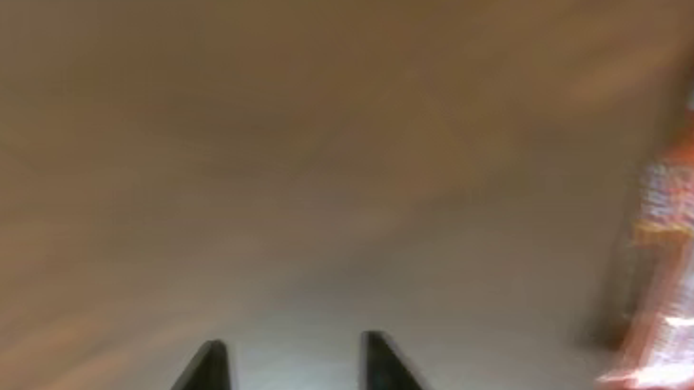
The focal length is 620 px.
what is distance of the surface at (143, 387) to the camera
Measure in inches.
approximately 13.0 inches
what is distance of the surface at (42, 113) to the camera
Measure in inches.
approximately 12.5 inches
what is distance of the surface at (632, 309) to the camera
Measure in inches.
approximately 12.7 inches
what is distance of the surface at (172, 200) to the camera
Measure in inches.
approximately 12.6 inches
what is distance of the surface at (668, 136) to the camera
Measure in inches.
approximately 12.4 inches
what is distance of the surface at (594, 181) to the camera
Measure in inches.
approximately 12.5 inches
